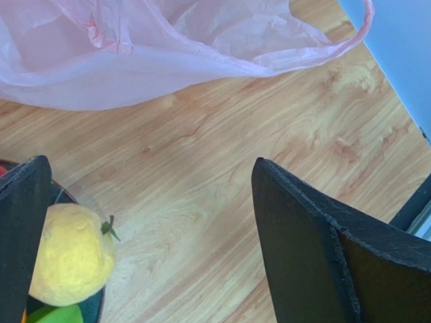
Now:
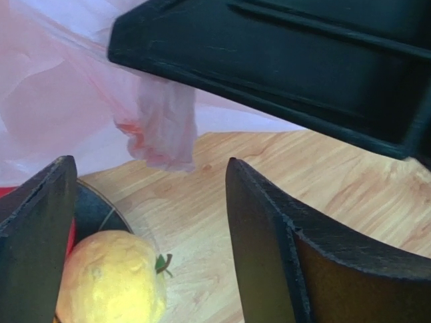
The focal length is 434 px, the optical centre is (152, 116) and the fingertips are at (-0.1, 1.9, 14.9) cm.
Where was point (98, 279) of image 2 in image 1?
[49, 240]
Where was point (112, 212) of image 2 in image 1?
[62, 192]
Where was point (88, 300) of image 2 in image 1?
[42, 258]
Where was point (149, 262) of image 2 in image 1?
[94, 223]
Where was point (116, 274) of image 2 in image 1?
[64, 233]
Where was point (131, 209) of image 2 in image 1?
[81, 192]
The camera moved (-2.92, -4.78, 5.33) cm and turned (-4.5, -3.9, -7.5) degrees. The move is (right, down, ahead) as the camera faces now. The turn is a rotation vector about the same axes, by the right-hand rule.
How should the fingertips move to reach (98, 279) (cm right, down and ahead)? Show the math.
Same point in image 1: (49, 240)
Lens distortion: small
With the camera's turn undone = (49, 240) rotated by (4.5, 3.9, 7.5) degrees = (69, 190)
Parallax in y = 190 - 279 = -89 px
Pixels from centre = 190 - 116 = 74 px
Depth = (focal length * move down - pixels from centre * move ahead) / parallax = (434 * (-4.78) - 74 * 5.33) / (-89) = (-2074.52 - 394.42) / (-89) = -2468.94 / (-89) = 27.7 cm
Right of the camera = (x - centre x) * depth / focal length = (98 - 152) * 27.7 / 434 = -3.4 cm
Down from the camera = (y - centre y) * depth / focal length = (279 - 116) * 27.7 / 434 = 10.4 cm
Offset = (right, down, depth) - fingertips = (-3.4, 10.4, 27.7) - (-0.1, 1.9, 14.9) = (-3.3, 8.5, 12.8) cm
Between the fingers? no
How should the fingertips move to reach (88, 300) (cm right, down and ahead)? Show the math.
Same point in image 1: (42, 258)
Lens distortion: small
With the camera's turn undone = (42, 258) rotated by (4.5, 3.9, 7.5) degrees = (60, 206)
Parallax in y = 206 - 300 = -94 px
Pixels from centre = 206 - 116 = 90 px
Depth = (focal length * move down - pixels from centre * move ahead) / parallax = (434 * (-4.78) - 90 * 5.33) / (-94) = (-2074.52 - 479.7) / (-94) = -2554.22 / (-94) = 27.2 cm
Right of the camera = (x - centre x) * depth / focal length = (88 - 152) * 27.2 / 434 = -4.0 cm
Down from the camera = (y - centre y) * depth / focal length = (300 - 116) * 27.2 / 434 = 11.5 cm
Offset = (right, down, depth) - fingertips = (-4.0, 11.5, 27.2) - (-0.1, 1.9, 14.9) = (-3.9, 9.6, 12.3) cm
Between the fingers? no
